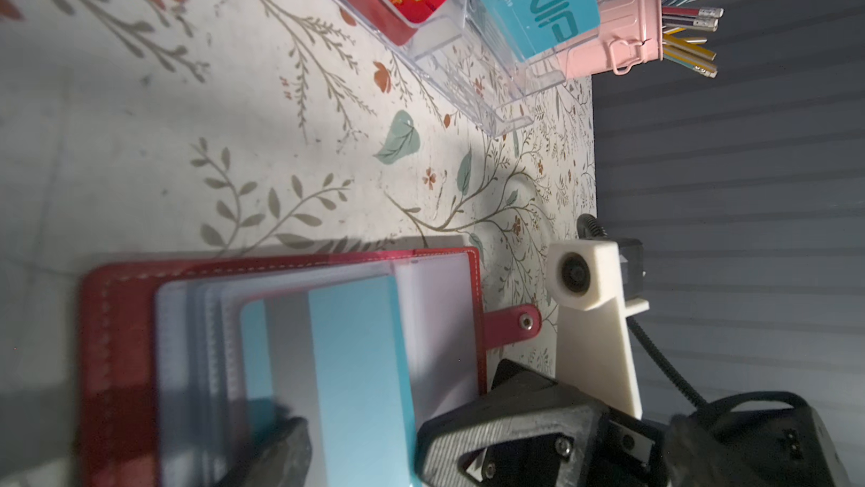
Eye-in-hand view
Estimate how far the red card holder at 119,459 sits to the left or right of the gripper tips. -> From here, 7.6 cm to the left.
